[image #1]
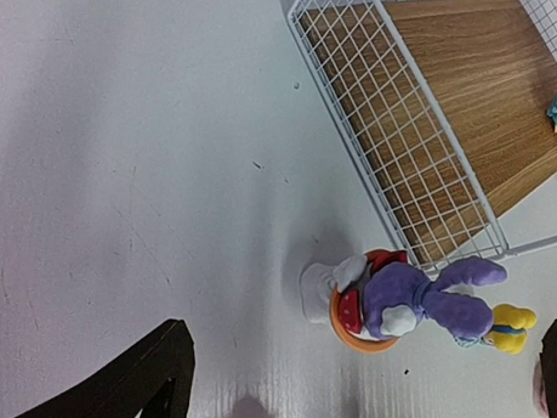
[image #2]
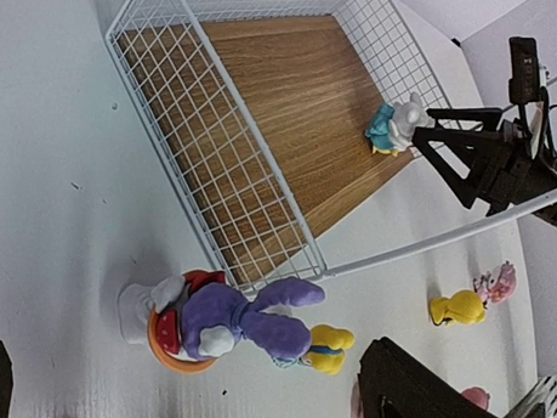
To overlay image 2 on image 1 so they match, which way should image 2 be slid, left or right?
right
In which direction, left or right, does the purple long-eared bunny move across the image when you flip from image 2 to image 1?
right
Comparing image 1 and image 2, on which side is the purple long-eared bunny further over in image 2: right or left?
left
